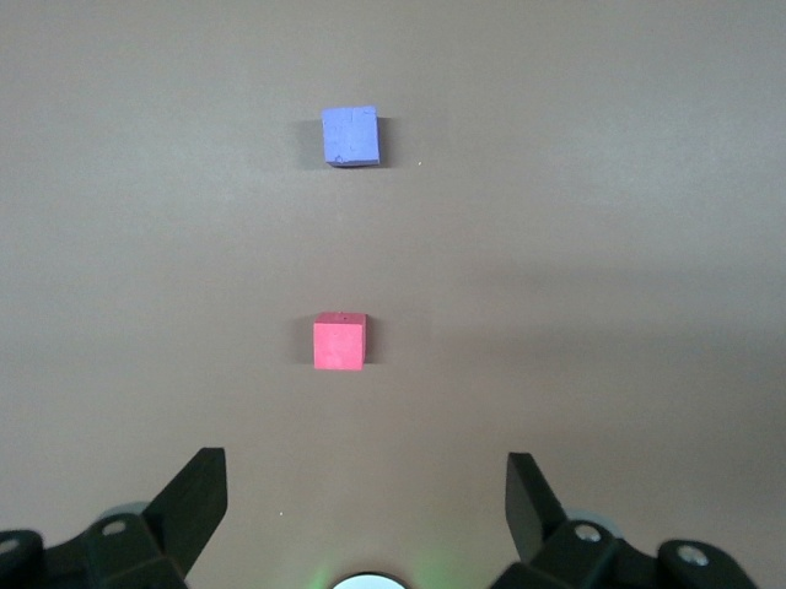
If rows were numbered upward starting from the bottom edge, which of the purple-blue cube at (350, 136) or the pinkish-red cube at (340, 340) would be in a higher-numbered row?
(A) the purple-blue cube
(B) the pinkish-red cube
A
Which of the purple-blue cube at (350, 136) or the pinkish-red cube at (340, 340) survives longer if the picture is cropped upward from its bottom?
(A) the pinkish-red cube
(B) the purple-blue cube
B
